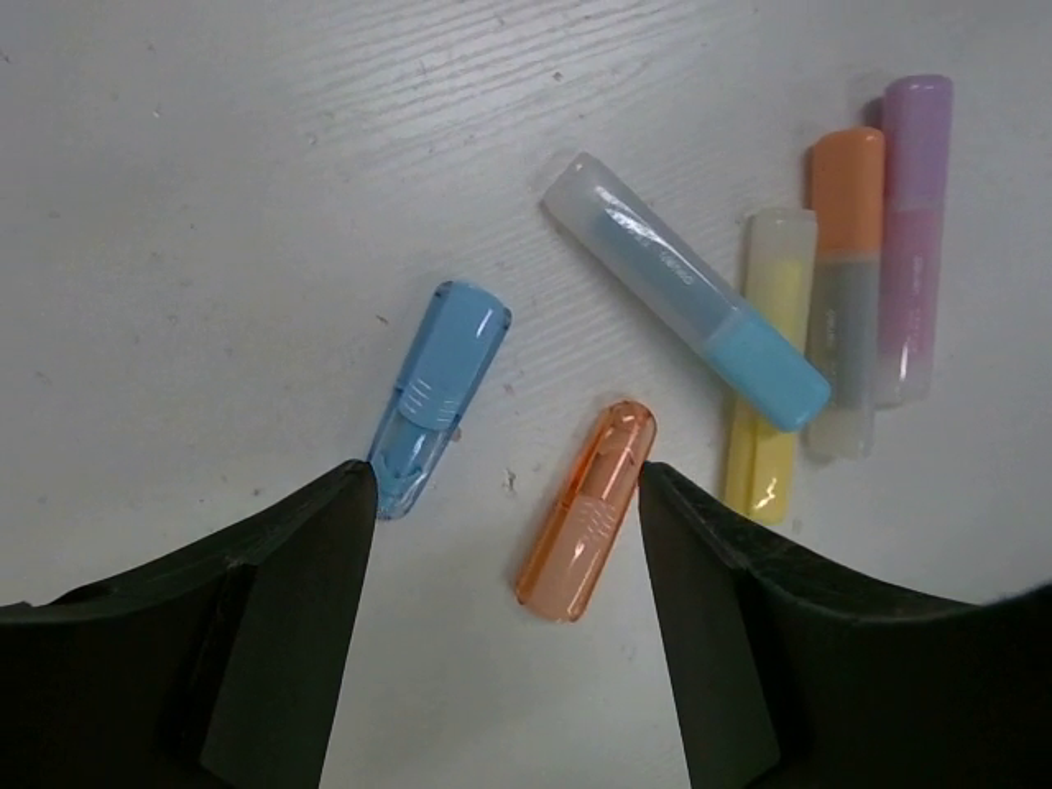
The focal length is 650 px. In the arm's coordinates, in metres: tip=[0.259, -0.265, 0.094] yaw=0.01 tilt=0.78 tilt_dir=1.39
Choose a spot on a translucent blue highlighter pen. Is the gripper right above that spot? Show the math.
Translucent blue highlighter pen: at (589, 201)
Spot straight below the gripper: (472, 421)
Offset right in the picture: about 0.039 m
Offset up in the picture: about 0.075 m
Picture right, in the arm's axes = (cos(yaw), sin(yaw)) = (cos(0.01), sin(0.01)) = (1.000, 0.010)
Picture up, in the arm's axes = (-sin(yaw), cos(yaw)) = (-0.010, 1.000)
Move = offset right * picture right + offset up * picture up = 0.039 * (1.000, 0.010) + 0.075 * (-0.010, 1.000) = (0.038, 0.075) m
New position = tip + move = (0.259, -0.265) + (0.038, 0.075) = (0.297, -0.190) m
Length of the move = sqrt(0.038^2 + 0.075^2) = 0.084 m
Lined up (within 0.02 m)? 0.084 >= 0.02, so no
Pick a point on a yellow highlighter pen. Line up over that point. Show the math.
Yellow highlighter pen: at (783, 234)
Spot straight below the gripper: (472, 421)
Offset right in the picture: about 0.112 m
Offset up in the picture: about 0.066 m
Picture right, in the arm's axes = (cos(yaw), sin(yaw)) = (cos(0.01), sin(0.01)) = (1.000, 0.010)
Picture up, in the arm's axes = (-sin(yaw), cos(yaw)) = (-0.010, 1.000)
Move = offset right * picture right + offset up * picture up = 0.112 * (1.000, 0.010) + 0.066 * (-0.010, 1.000) = (0.111, 0.067) m
New position = tip + move = (0.259, -0.265) + (0.111, 0.067) = (0.370, -0.198) m
Length of the move = sqrt(0.111^2 + 0.067^2) = 0.130 m
Lined up to begin with (within 0.02 m)? 0.130 >= 0.02, so no
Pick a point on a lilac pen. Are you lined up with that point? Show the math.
Lilac pen: at (918, 102)
Spot straight below the gripper: (472, 421)
Offset right in the picture: about 0.156 m
Offset up in the picture: about 0.109 m
Picture right, in the arm's axes = (cos(yaw), sin(yaw)) = (cos(0.01), sin(0.01)) = (1.000, 0.010)
Picture up, in the arm's axes = (-sin(yaw), cos(yaw)) = (-0.010, 1.000)
Move = offset right * picture right + offset up * picture up = 0.156 * (1.000, 0.010) + 0.109 * (-0.010, 1.000) = (0.155, 0.111) m
New position = tip + move = (0.259, -0.265) + (0.155, 0.111) = (0.414, -0.154) m
Length of the move = sqrt(0.155^2 + 0.111^2) = 0.191 m
Lined up (within 0.02 m)? 0.191 >= 0.02, so no
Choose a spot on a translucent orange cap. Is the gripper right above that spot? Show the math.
Translucent orange cap: at (564, 566)
Spot straight below the gripper: (472, 421)
Offset right in the picture: about 0.031 m
Offset up in the picture: about -0.051 m
Picture right, in the arm's axes = (cos(yaw), sin(yaw)) = (cos(0.01), sin(0.01)) = (1.000, 0.010)
Picture up, in the arm's axes = (-sin(yaw), cos(yaw)) = (-0.010, 1.000)
Move = offset right * picture right + offset up * picture up = 0.031 * (1.000, 0.010) + (-0.051) * (-0.010, 1.000) = (0.032, -0.051) m
New position = tip + move = (0.259, -0.265) + (0.032, -0.051) = (0.291, -0.316) m
Length of the move = sqrt(0.032^2 + (-0.051)^2) = 0.060 m
Lined up (within 0.02 m)? 0.060 >= 0.02, so no
